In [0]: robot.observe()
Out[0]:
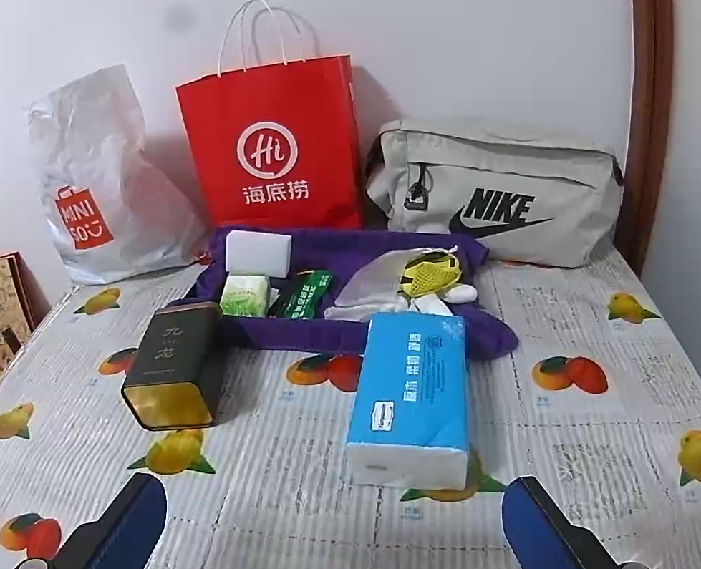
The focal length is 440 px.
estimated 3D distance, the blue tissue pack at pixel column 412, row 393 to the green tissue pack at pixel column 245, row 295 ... 25.6cm
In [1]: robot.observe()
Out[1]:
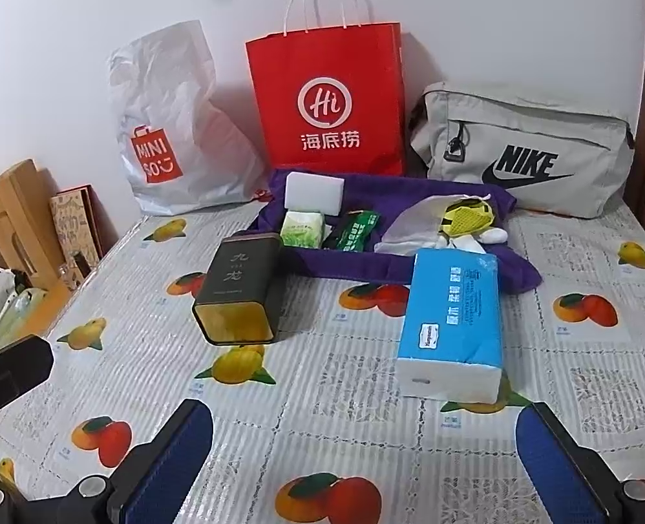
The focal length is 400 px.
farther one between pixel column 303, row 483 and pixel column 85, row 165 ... pixel column 85, row 165
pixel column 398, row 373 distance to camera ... 32.2cm
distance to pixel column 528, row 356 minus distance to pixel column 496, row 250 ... -8.2cm
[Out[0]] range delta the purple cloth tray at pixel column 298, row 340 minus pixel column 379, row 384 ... 12.2cm
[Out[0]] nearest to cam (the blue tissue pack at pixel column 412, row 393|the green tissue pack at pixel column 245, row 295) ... the blue tissue pack
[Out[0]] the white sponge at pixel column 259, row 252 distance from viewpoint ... 55.4cm
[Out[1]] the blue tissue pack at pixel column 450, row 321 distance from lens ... 32.7cm
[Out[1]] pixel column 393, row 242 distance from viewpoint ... 48.0cm
